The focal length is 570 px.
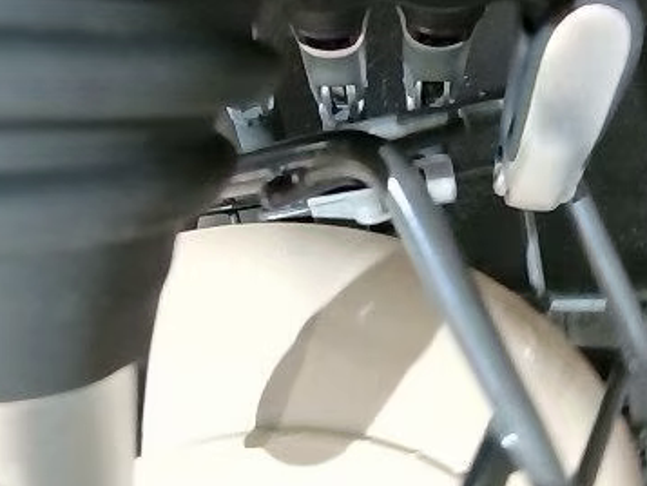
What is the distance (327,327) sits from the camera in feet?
0.594

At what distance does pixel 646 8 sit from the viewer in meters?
0.174

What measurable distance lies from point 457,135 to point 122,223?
0.113m

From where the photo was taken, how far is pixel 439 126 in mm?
148

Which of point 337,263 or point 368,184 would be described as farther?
point 337,263

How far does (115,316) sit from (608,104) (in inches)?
3.19

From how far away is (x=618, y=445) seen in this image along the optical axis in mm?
150

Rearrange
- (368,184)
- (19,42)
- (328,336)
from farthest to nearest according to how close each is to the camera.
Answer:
(328,336) → (368,184) → (19,42)

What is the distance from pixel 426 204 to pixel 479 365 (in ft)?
0.100

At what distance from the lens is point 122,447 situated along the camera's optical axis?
0.074 meters

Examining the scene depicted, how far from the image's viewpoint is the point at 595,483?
124 millimetres

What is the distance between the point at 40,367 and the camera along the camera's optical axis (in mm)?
62

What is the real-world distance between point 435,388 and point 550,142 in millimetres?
94

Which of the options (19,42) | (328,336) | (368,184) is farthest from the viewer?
(328,336)

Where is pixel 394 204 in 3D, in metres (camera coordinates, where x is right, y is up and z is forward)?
(0.013, 0.007, 0.104)

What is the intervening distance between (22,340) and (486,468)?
70mm

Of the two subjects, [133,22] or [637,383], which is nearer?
[133,22]

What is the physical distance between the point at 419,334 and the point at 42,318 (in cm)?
13.2

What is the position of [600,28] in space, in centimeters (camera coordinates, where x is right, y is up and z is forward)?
(3.9, 3.0, 8.3)

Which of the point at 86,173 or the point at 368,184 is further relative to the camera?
the point at 368,184

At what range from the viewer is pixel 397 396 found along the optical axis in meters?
0.173

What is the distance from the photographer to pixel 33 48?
1.90 inches

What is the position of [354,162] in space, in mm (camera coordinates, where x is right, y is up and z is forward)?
(6, 16, 121)
